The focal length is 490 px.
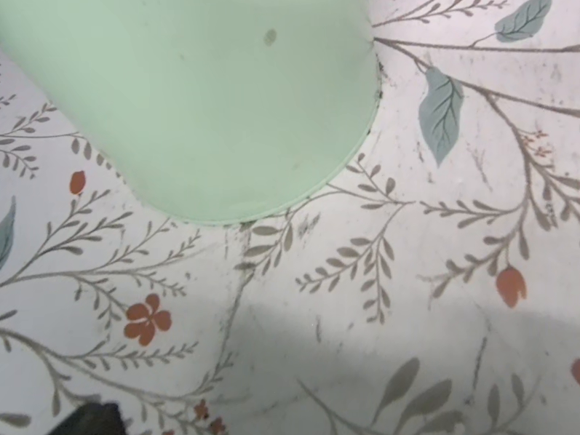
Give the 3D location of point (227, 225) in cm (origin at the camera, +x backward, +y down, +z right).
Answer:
(-16.7, 0.1, -2.0)

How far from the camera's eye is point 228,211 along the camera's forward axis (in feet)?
0.53

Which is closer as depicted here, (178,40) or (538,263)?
(178,40)

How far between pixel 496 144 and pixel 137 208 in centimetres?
12.5

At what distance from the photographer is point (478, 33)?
0.579 feet

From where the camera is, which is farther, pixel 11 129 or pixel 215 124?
pixel 11 129

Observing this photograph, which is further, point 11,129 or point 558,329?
point 11,129

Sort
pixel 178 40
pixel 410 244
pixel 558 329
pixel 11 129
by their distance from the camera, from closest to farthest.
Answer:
pixel 178 40 < pixel 558 329 < pixel 410 244 < pixel 11 129

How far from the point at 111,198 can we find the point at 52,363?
2.07 inches

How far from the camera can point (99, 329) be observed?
16.3 cm

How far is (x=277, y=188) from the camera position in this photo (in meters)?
0.15

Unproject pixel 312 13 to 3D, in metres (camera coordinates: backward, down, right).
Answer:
(-0.115, -0.047, 0.006)

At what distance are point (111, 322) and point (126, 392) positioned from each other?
0.070ft

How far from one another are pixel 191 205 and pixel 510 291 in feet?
0.32

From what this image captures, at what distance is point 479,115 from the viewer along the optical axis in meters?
0.16

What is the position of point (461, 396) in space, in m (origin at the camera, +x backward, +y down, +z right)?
(-0.126, 0.042, 0.044)

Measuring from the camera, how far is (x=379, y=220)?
15.3 centimetres

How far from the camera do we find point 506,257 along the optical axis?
0.450ft

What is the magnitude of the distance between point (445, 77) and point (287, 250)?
0.08 m

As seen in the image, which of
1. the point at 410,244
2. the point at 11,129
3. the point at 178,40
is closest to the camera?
the point at 178,40

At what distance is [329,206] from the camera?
0.525ft

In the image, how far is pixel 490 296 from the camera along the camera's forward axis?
13.4cm

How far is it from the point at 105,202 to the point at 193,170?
0.188ft
